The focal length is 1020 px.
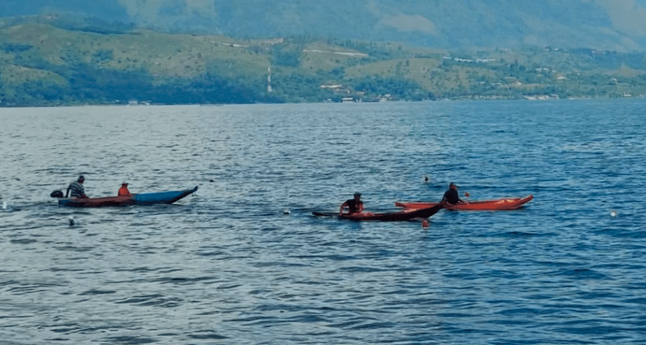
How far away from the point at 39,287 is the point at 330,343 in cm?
1659

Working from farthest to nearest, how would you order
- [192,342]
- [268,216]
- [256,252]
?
[268,216] → [256,252] → [192,342]

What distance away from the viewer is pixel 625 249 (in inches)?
2144

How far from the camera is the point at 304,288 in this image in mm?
46125

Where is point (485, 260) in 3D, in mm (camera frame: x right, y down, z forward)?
(8310, 4491, 52188)

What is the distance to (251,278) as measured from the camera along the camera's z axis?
159 ft

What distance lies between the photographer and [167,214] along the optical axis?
72.7m

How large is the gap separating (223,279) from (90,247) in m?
13.3

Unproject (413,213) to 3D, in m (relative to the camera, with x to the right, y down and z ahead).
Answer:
(5.77, 2.62, 65.25)

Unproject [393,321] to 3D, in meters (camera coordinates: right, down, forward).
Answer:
(2.78, 5.84, 40.12)

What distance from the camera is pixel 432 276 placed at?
159 feet

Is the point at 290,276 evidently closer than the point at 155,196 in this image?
Yes

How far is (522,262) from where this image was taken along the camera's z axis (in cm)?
5144

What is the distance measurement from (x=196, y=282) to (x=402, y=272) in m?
9.92

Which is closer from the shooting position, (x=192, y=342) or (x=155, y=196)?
(x=192, y=342)

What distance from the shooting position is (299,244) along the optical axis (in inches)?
2299

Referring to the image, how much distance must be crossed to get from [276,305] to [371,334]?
19.4 feet

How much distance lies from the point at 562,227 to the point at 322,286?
22508 mm

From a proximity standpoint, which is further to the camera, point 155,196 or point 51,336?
point 155,196

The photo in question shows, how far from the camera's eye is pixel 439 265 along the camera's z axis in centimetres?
5100

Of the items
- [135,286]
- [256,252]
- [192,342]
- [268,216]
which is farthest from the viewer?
[268,216]

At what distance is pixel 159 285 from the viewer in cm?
4719

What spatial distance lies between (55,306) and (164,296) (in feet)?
15.4
